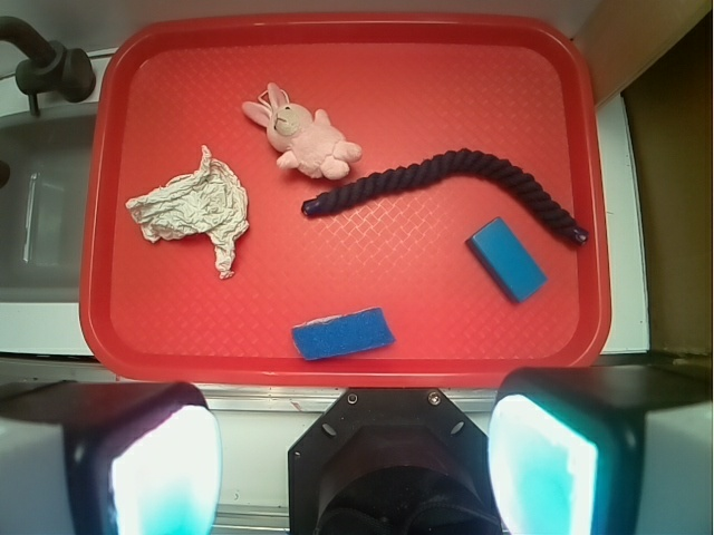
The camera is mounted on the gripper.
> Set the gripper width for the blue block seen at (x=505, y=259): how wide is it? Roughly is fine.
0.04 metres
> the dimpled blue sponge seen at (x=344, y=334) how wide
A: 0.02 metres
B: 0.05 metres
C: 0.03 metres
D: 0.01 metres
C
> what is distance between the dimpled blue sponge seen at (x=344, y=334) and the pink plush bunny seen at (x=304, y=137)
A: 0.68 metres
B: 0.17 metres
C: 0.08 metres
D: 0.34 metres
B
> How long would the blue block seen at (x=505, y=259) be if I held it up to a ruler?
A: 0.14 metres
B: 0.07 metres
B
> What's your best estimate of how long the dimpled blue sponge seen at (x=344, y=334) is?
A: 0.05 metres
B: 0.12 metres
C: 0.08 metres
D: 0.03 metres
C
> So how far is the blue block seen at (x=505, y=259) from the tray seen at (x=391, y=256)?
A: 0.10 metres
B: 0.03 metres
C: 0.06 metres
A
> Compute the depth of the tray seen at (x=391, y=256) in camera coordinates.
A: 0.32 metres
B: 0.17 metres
A
